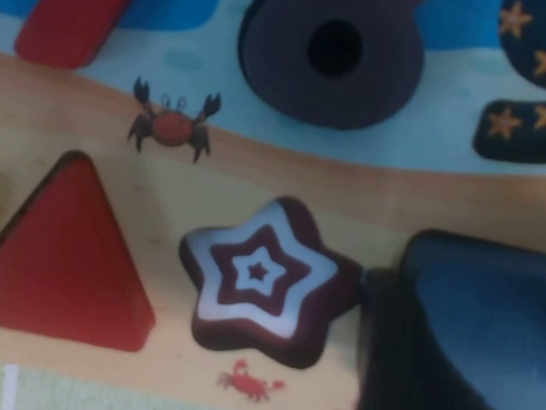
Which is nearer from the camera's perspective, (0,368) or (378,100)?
(378,100)

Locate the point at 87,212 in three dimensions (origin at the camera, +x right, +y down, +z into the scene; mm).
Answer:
(-35, 1, 127)

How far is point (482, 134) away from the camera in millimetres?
121

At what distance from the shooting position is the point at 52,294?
0.13 metres

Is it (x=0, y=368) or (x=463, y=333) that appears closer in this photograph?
(x=463, y=333)

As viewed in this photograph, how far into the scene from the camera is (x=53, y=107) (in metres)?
0.12

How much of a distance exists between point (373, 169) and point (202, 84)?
0.04 m

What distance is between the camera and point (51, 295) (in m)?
0.13

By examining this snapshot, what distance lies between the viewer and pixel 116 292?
5.17 inches

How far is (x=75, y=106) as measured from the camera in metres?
0.12

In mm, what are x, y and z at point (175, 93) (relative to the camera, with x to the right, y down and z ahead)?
(-18, -20, 122)

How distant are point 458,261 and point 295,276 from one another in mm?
31

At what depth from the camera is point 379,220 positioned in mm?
129

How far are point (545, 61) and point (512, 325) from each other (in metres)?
0.05

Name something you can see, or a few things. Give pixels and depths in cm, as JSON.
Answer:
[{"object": "striped star", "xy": [259, 279], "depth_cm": 13.4}]

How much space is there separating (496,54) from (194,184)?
0.06m

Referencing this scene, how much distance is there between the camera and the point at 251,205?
0.423 ft

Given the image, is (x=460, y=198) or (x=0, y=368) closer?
(x=460, y=198)
